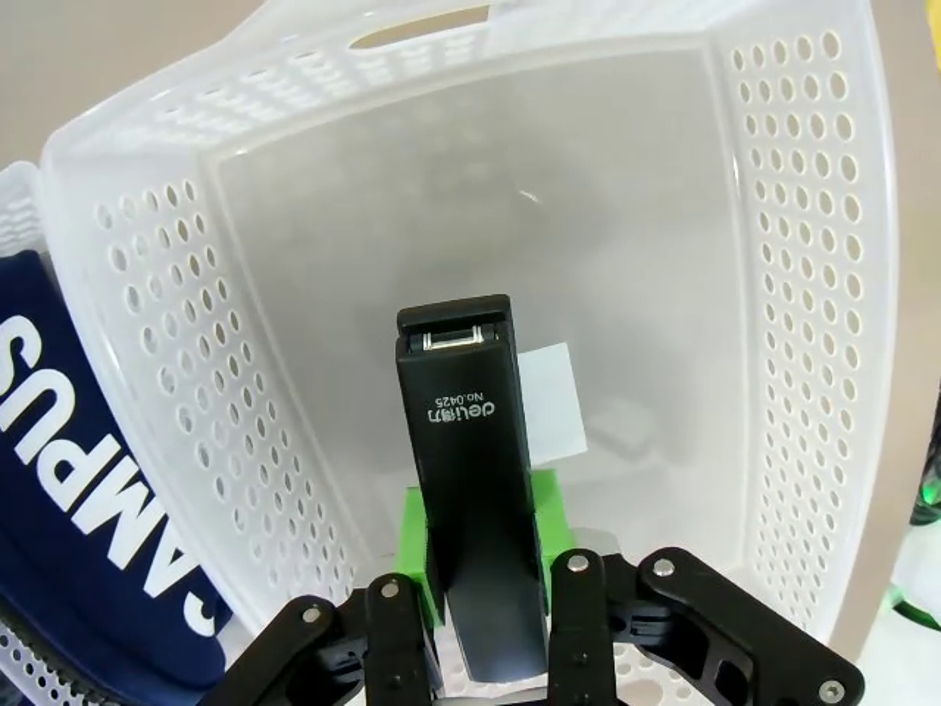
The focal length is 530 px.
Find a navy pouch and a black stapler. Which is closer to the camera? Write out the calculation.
Navy pouch: pixel (81, 530), depth ≈ 15.5 cm
Black stapler: pixel (474, 486), depth ≈ 13.1 cm
Depths: 13.1 < 15.5
Answer: black stapler
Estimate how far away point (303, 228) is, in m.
0.173
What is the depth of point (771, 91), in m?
0.134
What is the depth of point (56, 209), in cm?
9.4
